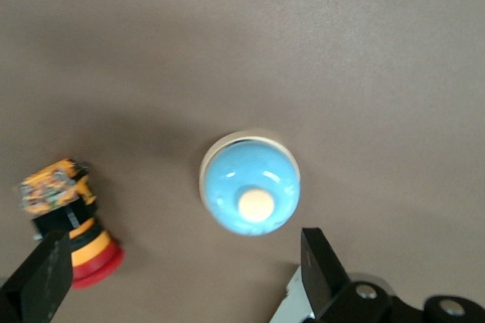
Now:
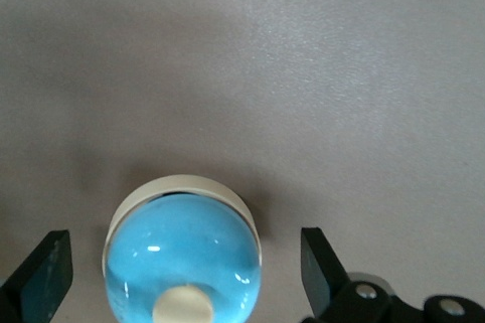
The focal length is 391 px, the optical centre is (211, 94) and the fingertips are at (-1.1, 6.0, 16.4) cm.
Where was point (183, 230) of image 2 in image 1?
[249, 160]
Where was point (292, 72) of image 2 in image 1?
[307, 58]
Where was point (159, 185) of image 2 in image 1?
[229, 138]
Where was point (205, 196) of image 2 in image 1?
[259, 141]
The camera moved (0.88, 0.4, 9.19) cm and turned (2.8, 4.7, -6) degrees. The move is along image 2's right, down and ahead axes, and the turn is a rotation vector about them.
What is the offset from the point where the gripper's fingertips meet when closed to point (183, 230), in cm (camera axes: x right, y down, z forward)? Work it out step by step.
In image 1: (249, 160)
Lens distortion: small
Without the rotation = (249, 160) rotated by (-2.8, -4.7, 6) degrees = (209, 181)
Shift in y = 181 - 230 = -49 px
Pixels from centre = 181 - 94 = 87 px
Depth = (focal length * move down - pixels from centre * move ahead) / shift = (391 * 0.4 - 87 * 9.19) / (-49) = (156.4 - 799.53) / (-49) = -643.13 / (-49) = 13.1 cm
Right of the camera = (x - centre x) * depth / focal length = (183 - 211) * 13.1 / 391 = -0.9 cm
Down from the camera = (y - centre y) * depth / focal length = (230 - 94) * 13.1 / 391 = 4.6 cm
From the fingertips = (right, down, depth) - fingertips = (-0.9, 4.6, 13.1) - (-1.1, 6.0, 16.4) = (0.2, -1.4, -3.3) cm
Is that point where the fingertips would close? maybe
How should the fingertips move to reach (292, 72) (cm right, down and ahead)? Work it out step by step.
In image 1: (307, 58)
Lens distortion: small
Without the rotation = (307, 58) rotated by (-2.8, -4.7, 6) degrees = (276, 86)
Shift in x = 276 - 292 = -16 px
Pixels from centre = 276 - 211 = 65 px
Depth = (focal length * move right - pixels from centre * move ahead) / shift = (391 * 0.88 - 65 * 9.19) / (-16) = (344.08 - 597.35) / (-16) = -253.27 / (-16) = 15.8 cm
Right of the camera = (x - centre x) * depth / focal length = (292 - 211) * 15.8 / 391 = 3.3 cm
Down from the camera = (y - centre y) * depth / focal length = (72 - 94) * 15.8 / 391 = -0.9 cm
From the fingertips = (right, down, depth) - fingertips = (3.3, -0.9, 15.8) - (-1.1, 6.0, 16.4) = (4.4, -6.9, -0.6) cm
Is that point where the fingertips would close? no
